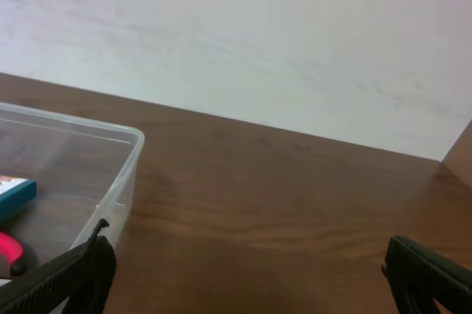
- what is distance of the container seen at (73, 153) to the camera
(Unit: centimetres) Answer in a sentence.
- Relative to the camera, the container sits at a depth of 29.8 cm.
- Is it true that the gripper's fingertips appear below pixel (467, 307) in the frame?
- No.
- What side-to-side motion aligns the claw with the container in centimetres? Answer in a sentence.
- The TCP must translate sideways to align with the container, by 18.5 cm left.
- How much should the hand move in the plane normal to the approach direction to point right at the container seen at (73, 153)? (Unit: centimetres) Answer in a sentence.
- The in-plane displacement from the gripper axis to the container seen at (73, 153) amounts to 18.5 cm left and 5.0 cm down.
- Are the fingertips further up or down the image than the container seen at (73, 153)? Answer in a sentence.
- In the image, the fingertips appear further down.
